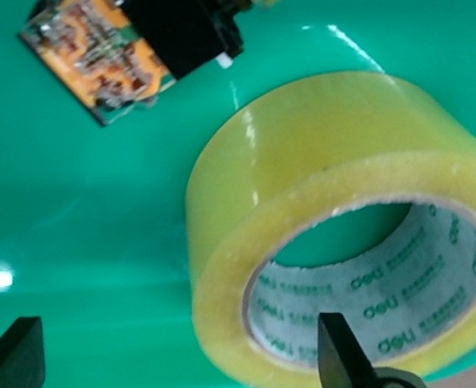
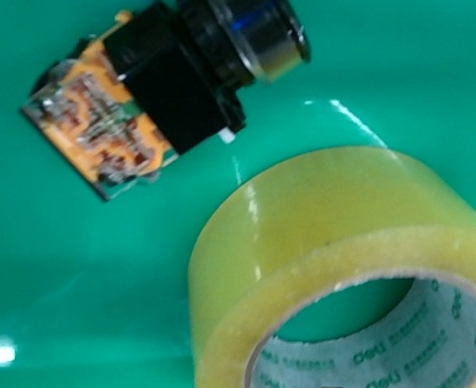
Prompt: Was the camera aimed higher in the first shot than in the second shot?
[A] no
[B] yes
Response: A

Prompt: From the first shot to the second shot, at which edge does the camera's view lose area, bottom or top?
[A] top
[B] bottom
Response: B

